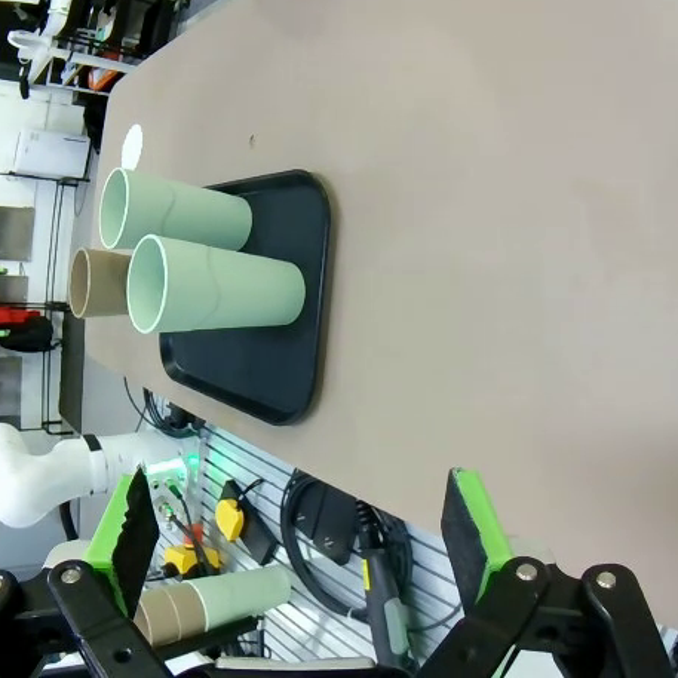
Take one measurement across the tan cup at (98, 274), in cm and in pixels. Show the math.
Actual span ≈ 7.6 cm
Edge pixels: (96, 314), (100, 251)
Span in the image = sqrt((100 - 96)^2 + (314 - 251)^2) = 63 px
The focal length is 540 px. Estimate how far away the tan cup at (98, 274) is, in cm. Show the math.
Depth = focal length * actual span / span in the image = 540 * 7.6 / 63 = 65.1 cm
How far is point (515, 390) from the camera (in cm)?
35.8
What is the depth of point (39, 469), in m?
0.843
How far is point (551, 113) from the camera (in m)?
0.327
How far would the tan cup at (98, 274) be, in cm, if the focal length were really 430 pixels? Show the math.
Depth = focal length * actual span / span in the image = 430 * 7.6 / 63 = 51.9 cm
